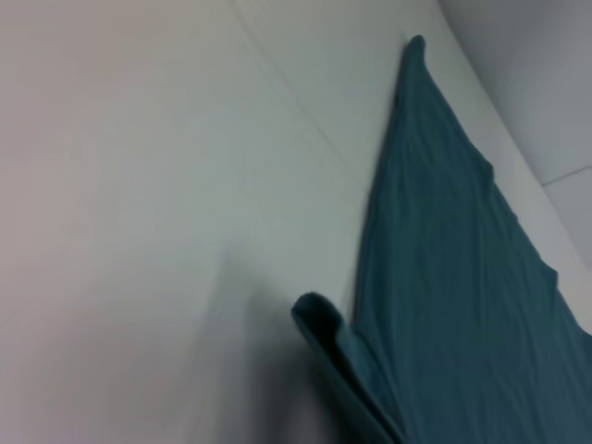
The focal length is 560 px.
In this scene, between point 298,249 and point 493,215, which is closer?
point 298,249

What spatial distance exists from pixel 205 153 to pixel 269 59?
0.364 ft

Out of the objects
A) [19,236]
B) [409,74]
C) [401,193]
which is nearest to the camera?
[19,236]

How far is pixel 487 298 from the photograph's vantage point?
1.646 ft

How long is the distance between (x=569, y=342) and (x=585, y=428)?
0.12 m

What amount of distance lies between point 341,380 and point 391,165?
0.22 metres

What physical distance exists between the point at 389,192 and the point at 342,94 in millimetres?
81

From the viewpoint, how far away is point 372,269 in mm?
338

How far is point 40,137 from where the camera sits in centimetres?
18.6

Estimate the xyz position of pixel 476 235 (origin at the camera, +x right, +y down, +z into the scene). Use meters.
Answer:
(0.180, 0.009, 0.547)

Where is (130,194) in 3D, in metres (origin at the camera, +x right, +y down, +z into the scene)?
(-0.059, -0.012, 0.209)

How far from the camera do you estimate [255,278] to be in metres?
0.25

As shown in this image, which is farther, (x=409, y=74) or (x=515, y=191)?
(x=515, y=191)

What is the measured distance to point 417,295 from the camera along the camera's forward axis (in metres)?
0.38

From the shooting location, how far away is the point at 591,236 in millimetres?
1030

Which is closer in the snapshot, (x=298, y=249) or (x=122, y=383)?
(x=122, y=383)

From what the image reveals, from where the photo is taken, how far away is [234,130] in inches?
11.01

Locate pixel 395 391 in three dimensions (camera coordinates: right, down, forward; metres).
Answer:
(0.055, 0.086, 0.294)

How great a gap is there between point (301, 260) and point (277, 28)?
0.17 metres

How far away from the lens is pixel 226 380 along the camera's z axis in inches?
8.45

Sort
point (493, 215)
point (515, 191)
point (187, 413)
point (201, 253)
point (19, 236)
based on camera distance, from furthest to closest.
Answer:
point (515, 191), point (493, 215), point (201, 253), point (187, 413), point (19, 236)

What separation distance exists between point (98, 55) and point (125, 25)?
0.091 ft

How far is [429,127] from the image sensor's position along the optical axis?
0.55m
